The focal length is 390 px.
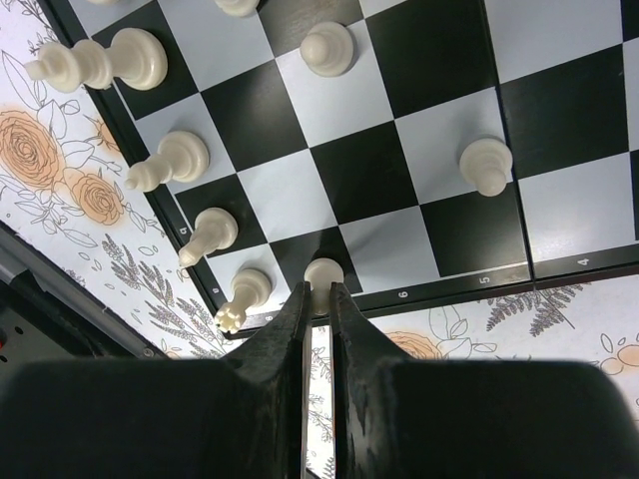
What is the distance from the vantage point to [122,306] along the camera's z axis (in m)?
0.23

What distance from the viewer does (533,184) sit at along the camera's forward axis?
0.13m

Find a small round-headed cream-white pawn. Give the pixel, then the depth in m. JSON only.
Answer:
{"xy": [322, 270], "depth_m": 0.153}

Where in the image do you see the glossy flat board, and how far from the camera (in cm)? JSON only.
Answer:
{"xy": [439, 60], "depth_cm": 11.8}

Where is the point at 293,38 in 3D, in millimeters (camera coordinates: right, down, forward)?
(-10, -66, 125)

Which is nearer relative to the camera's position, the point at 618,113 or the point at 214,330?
the point at 618,113

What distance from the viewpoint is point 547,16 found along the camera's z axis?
10.7cm

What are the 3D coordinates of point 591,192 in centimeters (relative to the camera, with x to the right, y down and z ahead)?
(8.7, -1.7, 12.5)

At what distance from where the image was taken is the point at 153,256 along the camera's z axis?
8.02 inches

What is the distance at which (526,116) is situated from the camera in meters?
0.12

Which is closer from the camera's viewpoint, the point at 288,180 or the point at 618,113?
the point at 618,113

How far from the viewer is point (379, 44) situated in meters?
0.12

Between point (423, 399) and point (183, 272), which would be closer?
point (423, 399)

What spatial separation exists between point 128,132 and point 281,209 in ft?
0.23

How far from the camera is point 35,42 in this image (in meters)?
0.16

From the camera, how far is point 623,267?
5.28 inches

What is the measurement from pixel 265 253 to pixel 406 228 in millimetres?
60

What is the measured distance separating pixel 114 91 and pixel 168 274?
0.10 metres

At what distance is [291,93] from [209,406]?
11.3 centimetres
